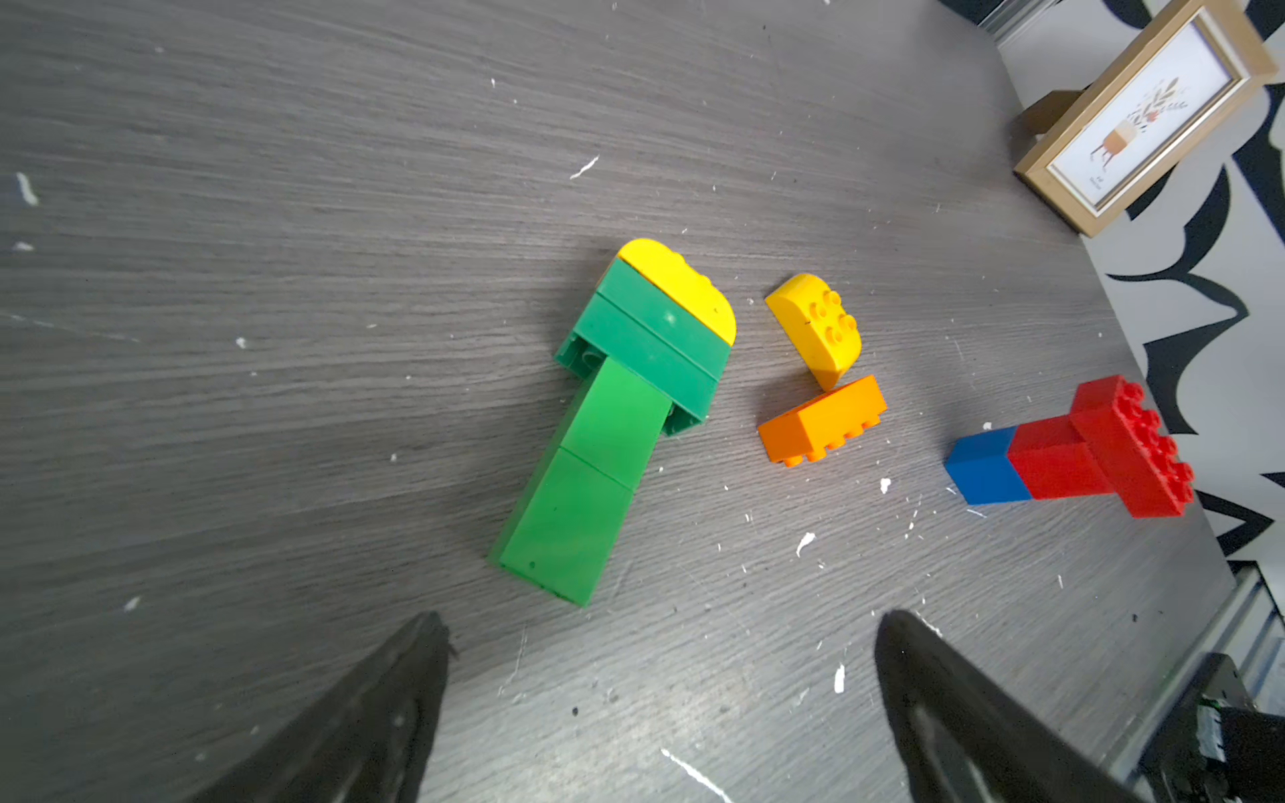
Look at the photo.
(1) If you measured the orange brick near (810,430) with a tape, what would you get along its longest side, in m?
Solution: It's 0.067 m long.
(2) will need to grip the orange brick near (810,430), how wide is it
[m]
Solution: My estimate is 0.027 m.
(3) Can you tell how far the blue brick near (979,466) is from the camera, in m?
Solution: Its depth is about 0.285 m.
